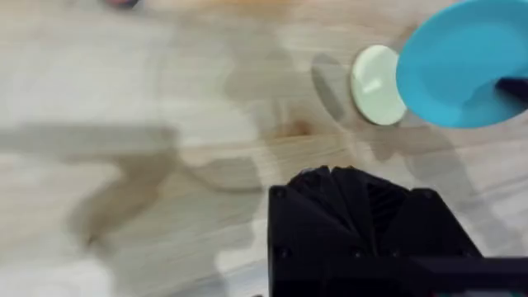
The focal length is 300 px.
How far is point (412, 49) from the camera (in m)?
0.255
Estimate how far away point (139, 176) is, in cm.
29.0
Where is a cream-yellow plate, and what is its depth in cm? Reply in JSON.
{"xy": [378, 100], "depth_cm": 43.0}
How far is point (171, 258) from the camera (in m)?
0.302
